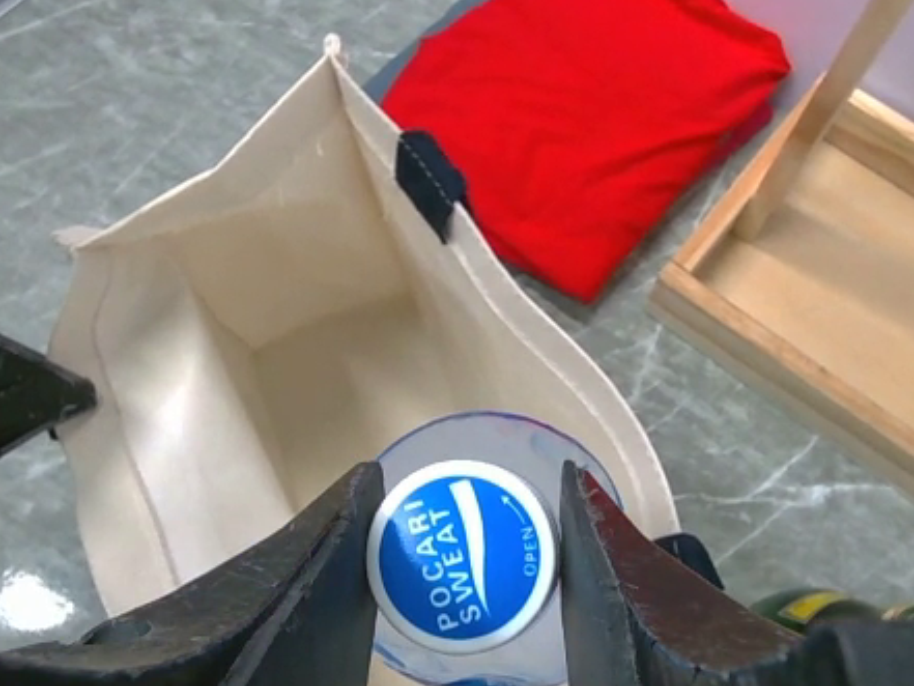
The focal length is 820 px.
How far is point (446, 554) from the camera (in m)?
0.125
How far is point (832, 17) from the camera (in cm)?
60.3
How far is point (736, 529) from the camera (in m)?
0.548
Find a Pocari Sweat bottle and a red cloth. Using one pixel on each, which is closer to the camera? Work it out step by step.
Pocari Sweat bottle: at (463, 537), depth ≈ 12.6 cm
Red cloth: at (591, 88), depth ≈ 60.6 cm
Depths: 12.6 < 60.6
Closer to the camera: Pocari Sweat bottle
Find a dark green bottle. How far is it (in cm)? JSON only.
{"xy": [798, 606], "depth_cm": 44.2}
